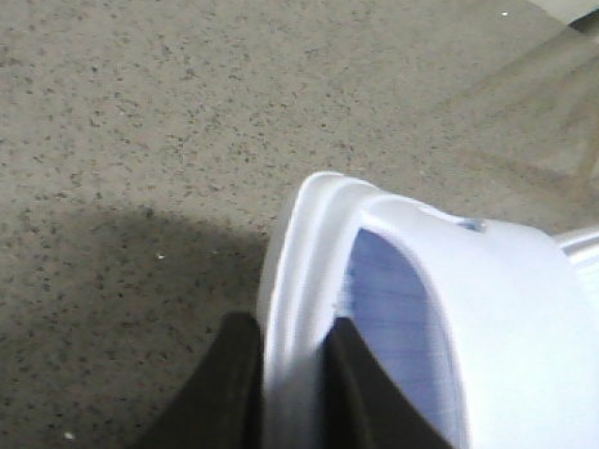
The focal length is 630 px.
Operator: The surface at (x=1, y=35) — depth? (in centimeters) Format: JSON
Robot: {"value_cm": 24.4}
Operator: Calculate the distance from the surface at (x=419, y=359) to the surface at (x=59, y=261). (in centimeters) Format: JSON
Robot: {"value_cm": 14.4}
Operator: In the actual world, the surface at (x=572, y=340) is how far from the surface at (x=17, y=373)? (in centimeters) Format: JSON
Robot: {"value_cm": 16.4}
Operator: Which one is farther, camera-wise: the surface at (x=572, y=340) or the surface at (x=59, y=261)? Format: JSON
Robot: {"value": "surface at (x=59, y=261)"}
